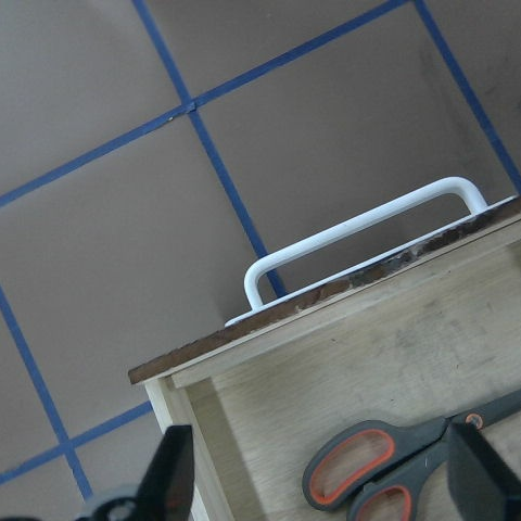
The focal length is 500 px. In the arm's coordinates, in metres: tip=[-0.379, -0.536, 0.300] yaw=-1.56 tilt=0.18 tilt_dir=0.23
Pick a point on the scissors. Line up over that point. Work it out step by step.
Scissors: at (377, 460)
Spot straight below the gripper: (309, 363)
Offset right in the picture: about 0.043 m
Offset up in the picture: about -0.061 m
Picture right, in the arm's axes = (cos(yaw), sin(yaw)) = (cos(-1.56), sin(-1.56)) = (0.011, -1.000)
Picture up, in the arm's axes = (-sin(yaw), cos(yaw)) = (1.000, 0.011)
Move = offset right * picture right + offset up * picture up = 0.043 * (0.011, -1.000) + (-0.061) * (1.000, 0.011) = (-0.061, -0.044) m
Goal = tip + move = (-0.379, -0.536) + (-0.061, -0.044) = (-0.440, -0.580) m
Distance to move = sqrt((-0.061)^2 + (-0.044)^2) = 0.075 m
Lined up already (within 0.02 m)? 0.075 >= 0.02, so no
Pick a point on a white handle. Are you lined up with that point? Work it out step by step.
White handle: at (461, 187)
Spot straight below the gripper: (309, 363)
Offset right in the picture: about 0.101 m
Offset up in the picture: about 0.117 m
Picture right, in the arm's axes = (cos(yaw), sin(yaw)) = (cos(-1.56), sin(-1.56)) = (0.011, -1.000)
Picture up, in the arm's axes = (-sin(yaw), cos(yaw)) = (1.000, 0.011)
Move = offset right * picture right + offset up * picture up = 0.101 * (0.011, -1.000) + 0.117 * (1.000, 0.011) = (0.118, -0.100) m
Goal = tip + move = (-0.379, -0.536) + (0.118, -0.100) = (-0.261, -0.636) m
Distance to move = sqrt(0.118^2 + (-0.100)^2) = 0.155 m
Lined up (within 0.02 m)? 0.155 >= 0.02, so no
